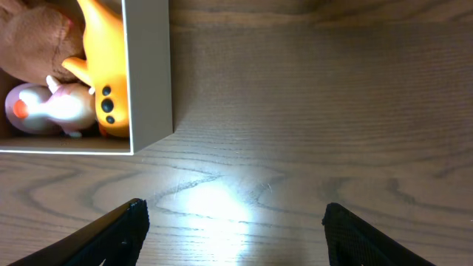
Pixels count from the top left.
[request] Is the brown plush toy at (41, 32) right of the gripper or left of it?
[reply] left
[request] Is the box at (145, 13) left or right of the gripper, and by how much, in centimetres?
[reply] left 8.5 centimetres
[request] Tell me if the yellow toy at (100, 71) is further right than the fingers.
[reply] no
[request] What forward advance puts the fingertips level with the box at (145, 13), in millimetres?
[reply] about 178 millimetres
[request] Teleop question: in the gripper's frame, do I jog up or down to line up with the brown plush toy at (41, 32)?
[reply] up
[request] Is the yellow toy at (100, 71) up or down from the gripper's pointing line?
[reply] up
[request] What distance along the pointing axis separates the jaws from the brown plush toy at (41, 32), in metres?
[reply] about 0.169 metres
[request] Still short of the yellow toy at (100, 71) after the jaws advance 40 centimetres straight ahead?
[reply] no
